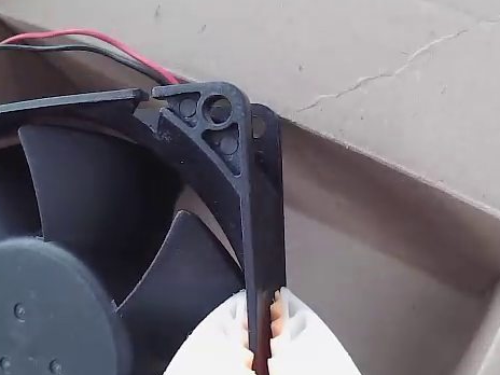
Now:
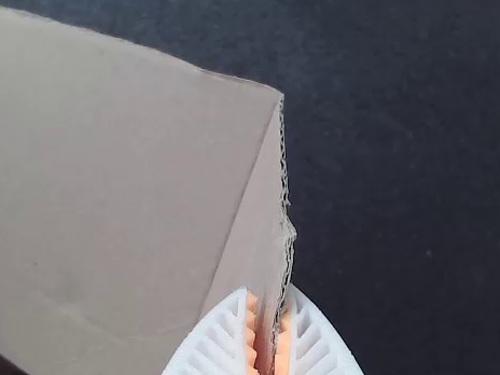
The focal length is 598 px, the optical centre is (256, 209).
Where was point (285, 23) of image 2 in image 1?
out of view
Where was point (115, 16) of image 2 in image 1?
out of view
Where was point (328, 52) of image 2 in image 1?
out of view
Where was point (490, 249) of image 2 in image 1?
out of view
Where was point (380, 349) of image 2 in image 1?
out of view
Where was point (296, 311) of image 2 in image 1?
moved
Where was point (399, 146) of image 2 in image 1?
out of view
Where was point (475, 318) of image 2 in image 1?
out of view
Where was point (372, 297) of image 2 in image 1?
out of view
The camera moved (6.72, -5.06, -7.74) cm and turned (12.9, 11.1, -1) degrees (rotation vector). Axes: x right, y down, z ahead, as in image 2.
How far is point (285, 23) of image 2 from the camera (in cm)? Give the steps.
Same point in image 1: out of view, so can't triangulate
Estimated depth ≈ 41.0 cm
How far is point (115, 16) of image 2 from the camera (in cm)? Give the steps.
Same point in image 1: out of view, so can't triangulate
Estimated depth ≈ 41.4 cm
